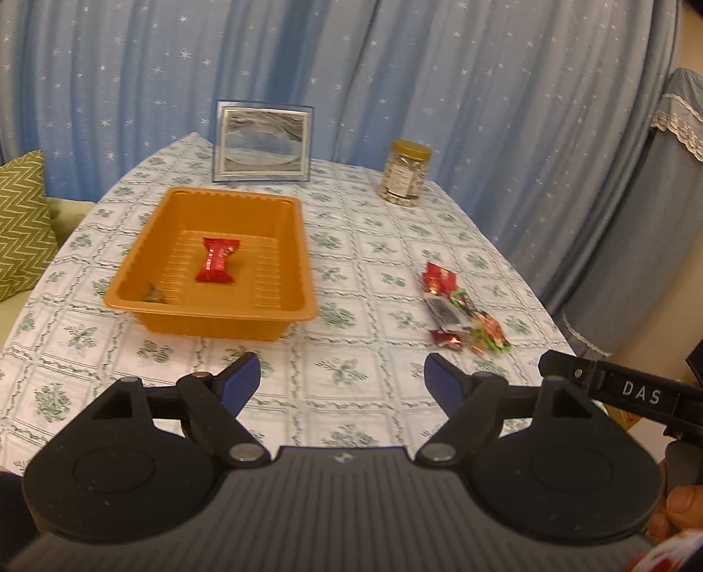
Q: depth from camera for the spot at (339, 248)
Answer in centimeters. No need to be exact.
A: 53 cm.
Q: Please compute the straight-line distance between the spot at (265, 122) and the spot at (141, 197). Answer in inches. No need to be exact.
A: 11 in.
